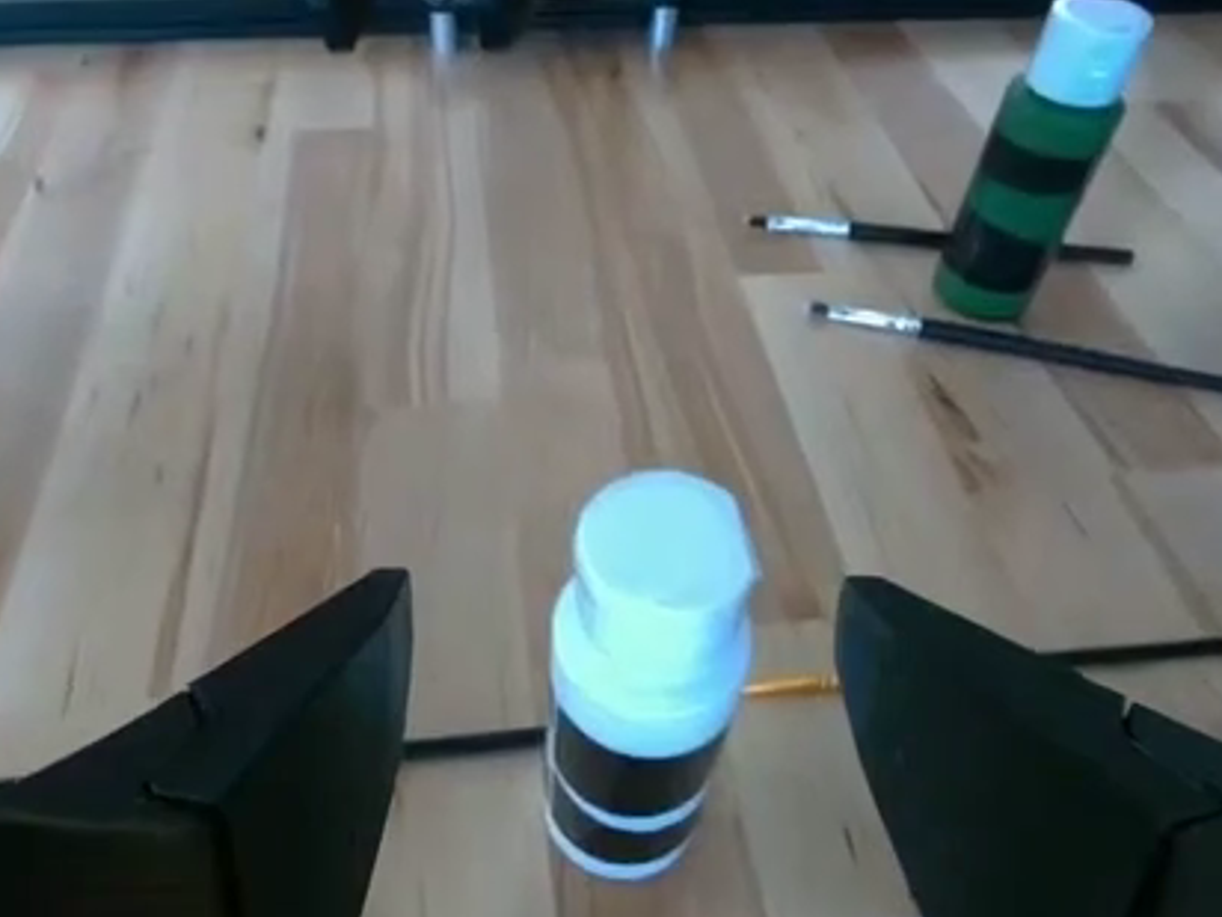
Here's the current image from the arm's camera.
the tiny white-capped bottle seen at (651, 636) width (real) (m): 0.030
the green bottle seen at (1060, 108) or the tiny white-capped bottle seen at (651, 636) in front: tiny white-capped bottle
